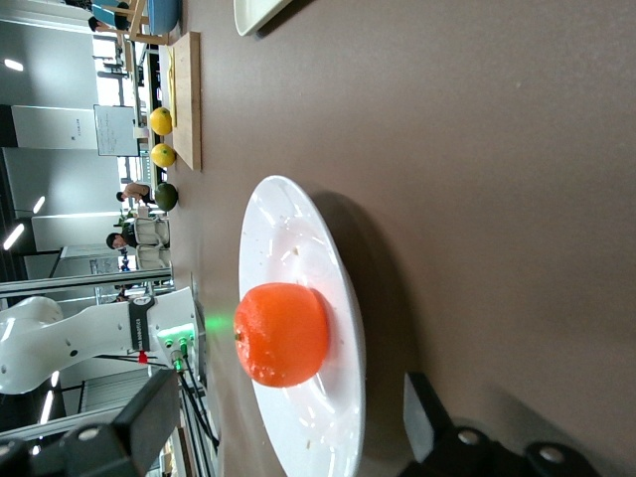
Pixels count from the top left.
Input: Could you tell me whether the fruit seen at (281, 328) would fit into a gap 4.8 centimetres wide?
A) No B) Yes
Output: A)
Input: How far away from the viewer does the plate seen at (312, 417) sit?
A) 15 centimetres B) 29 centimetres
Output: B)
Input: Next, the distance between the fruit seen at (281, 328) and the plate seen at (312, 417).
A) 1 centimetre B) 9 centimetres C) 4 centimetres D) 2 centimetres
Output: B)
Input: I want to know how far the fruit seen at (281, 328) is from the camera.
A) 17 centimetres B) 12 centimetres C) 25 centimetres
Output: C)
